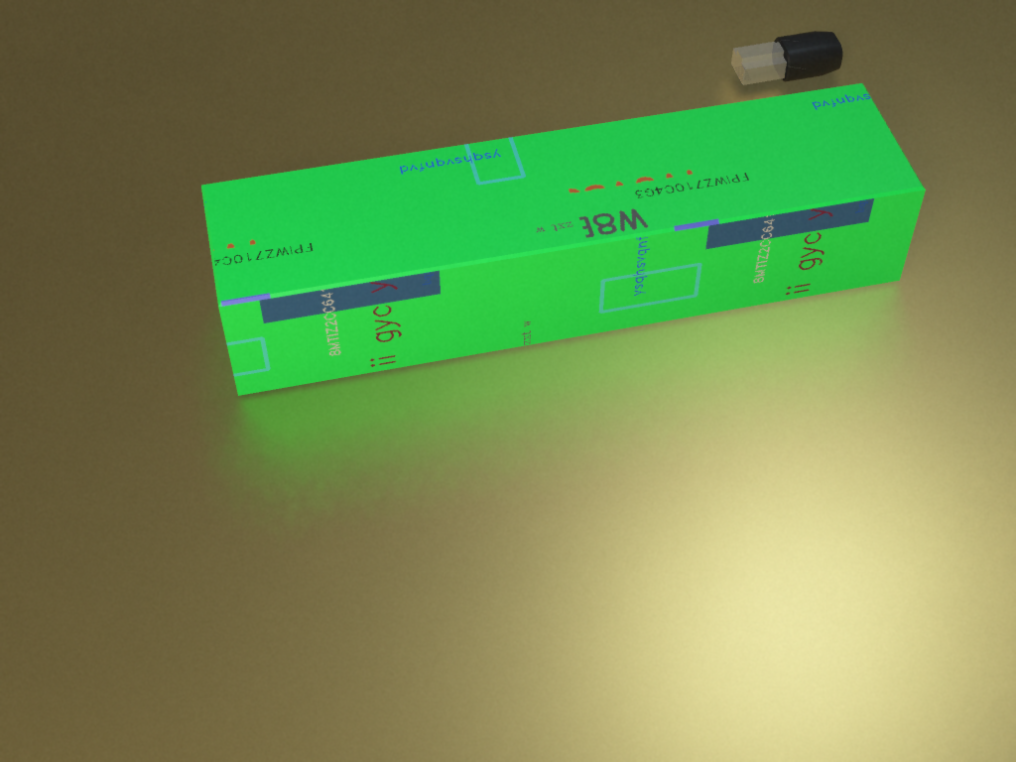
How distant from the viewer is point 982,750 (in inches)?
14.02

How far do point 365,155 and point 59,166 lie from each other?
9.8 cm

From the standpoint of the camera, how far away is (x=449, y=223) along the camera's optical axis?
1.359 feet

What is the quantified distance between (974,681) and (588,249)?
0.148m

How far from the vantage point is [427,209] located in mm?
418

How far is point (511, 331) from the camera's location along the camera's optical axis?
1.410 ft

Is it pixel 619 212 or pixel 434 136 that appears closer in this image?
pixel 619 212

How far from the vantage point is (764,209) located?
16.44 inches

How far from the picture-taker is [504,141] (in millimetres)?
436

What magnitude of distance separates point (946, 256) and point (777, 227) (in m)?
0.069

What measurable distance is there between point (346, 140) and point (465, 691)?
20.4 cm

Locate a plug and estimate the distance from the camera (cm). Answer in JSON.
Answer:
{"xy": [789, 58], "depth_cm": 50.3}

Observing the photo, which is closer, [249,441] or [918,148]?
[249,441]

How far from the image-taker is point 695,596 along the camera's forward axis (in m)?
0.383

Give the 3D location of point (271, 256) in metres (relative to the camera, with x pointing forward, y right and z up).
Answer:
(0.407, -0.064, 0.033)

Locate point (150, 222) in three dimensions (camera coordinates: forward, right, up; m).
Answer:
(0.470, -0.111, 0.049)

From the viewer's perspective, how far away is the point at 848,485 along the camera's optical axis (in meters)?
0.405
